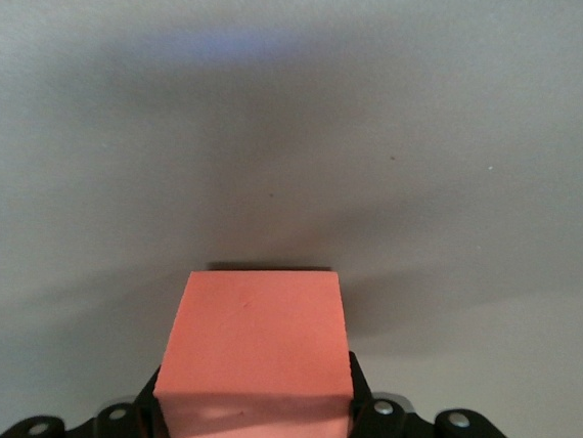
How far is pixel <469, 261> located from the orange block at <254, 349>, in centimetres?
Roughly 9.7 cm.
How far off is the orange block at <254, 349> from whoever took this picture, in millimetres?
About 134 mm.
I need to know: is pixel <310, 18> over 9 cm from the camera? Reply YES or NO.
YES.
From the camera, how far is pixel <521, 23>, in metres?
About 0.119 m from the camera.
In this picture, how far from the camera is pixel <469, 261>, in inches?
Close to 6.5 in.
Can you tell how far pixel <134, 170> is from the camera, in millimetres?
Its depth is about 148 mm.
